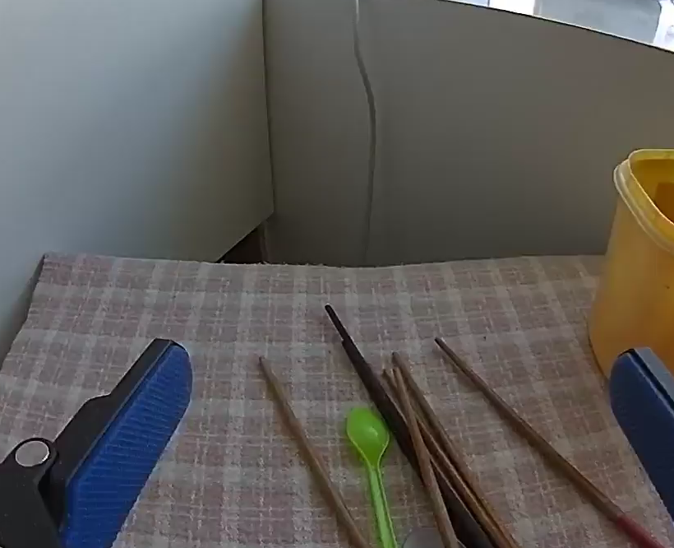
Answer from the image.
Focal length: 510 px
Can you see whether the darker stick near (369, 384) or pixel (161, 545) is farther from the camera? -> The darker stick near (369, 384).
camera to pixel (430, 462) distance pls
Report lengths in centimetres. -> About 26.6 cm.
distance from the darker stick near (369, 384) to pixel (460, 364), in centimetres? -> About 6.2 cm.
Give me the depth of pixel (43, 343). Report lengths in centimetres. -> About 33.7 cm.
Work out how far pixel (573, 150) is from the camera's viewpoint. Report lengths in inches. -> About 17.0 in.
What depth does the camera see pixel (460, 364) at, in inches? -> About 12.9 in.
